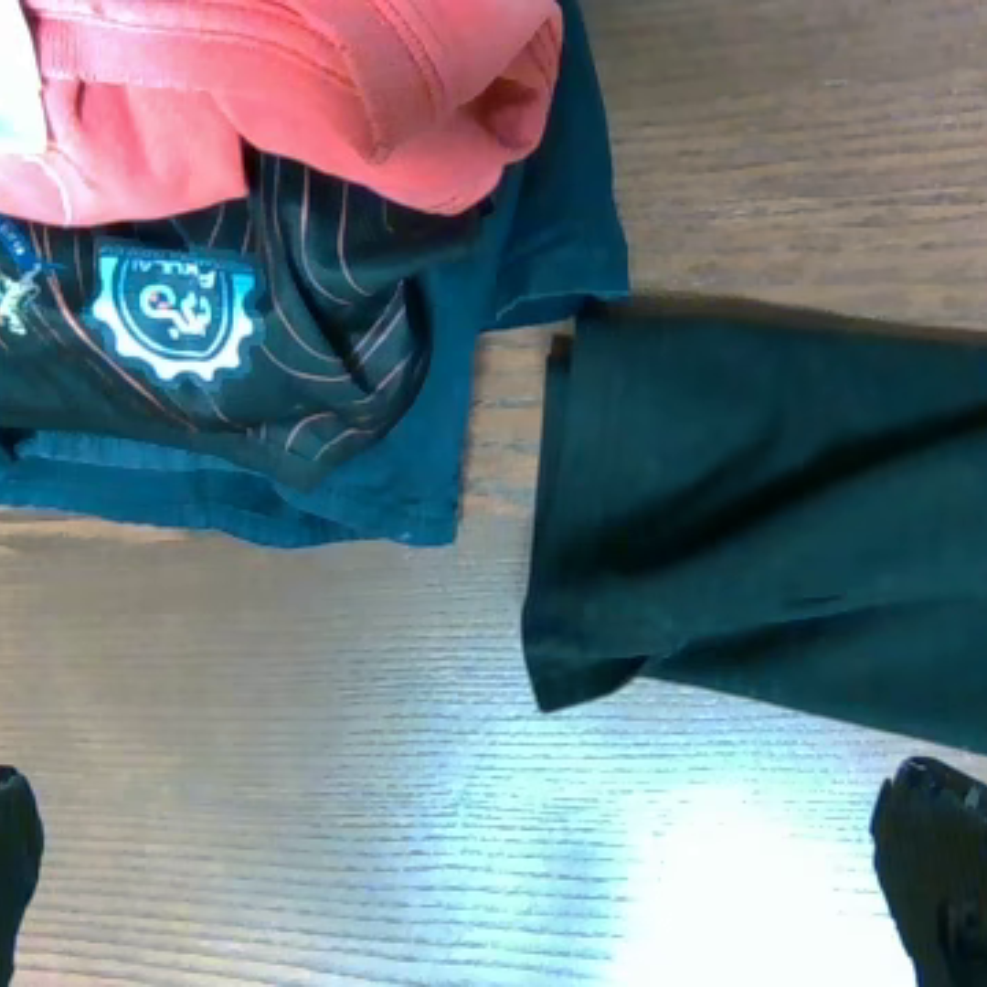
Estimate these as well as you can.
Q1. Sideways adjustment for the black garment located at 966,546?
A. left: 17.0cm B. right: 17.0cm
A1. B. right: 17.0cm

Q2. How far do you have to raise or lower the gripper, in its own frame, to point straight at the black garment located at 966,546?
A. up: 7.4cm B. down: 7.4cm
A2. B. down: 7.4cm

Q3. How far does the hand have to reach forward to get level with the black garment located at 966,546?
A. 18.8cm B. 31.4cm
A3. A. 18.8cm

